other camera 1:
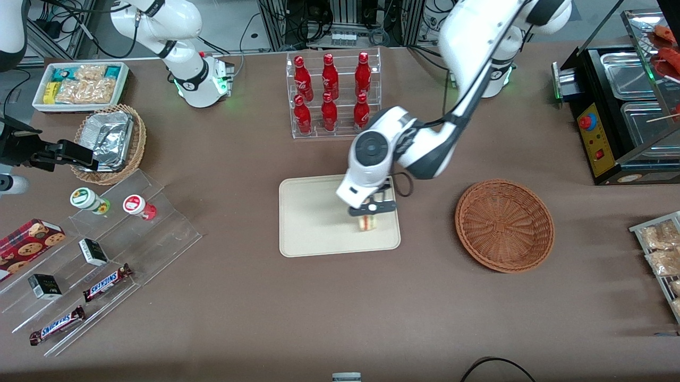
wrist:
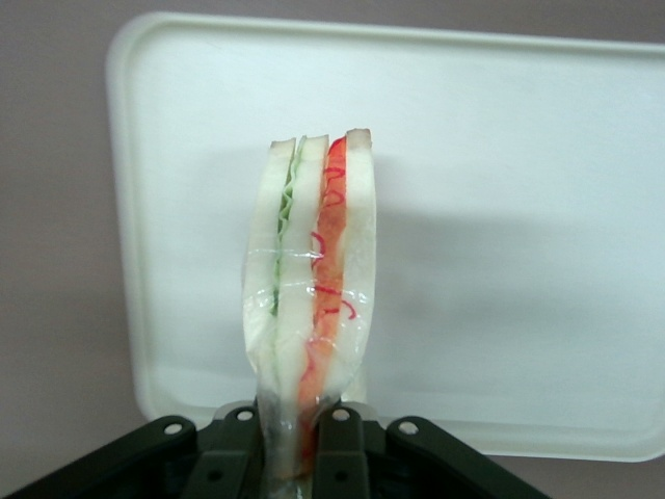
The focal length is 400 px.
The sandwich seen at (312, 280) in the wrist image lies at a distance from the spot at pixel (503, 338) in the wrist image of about 189 mm.
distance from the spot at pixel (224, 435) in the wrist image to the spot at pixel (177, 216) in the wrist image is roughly 174 mm
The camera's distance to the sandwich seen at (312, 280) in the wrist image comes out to 133 mm.
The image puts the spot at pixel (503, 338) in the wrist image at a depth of 270 mm.
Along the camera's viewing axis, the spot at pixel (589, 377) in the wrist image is 278 mm out.
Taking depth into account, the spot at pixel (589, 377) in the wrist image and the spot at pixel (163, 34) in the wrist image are 346 mm apart.
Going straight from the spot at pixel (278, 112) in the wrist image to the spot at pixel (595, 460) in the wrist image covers 332 mm.
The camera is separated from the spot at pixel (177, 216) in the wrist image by 251 mm.
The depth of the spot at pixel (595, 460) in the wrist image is 297 mm.
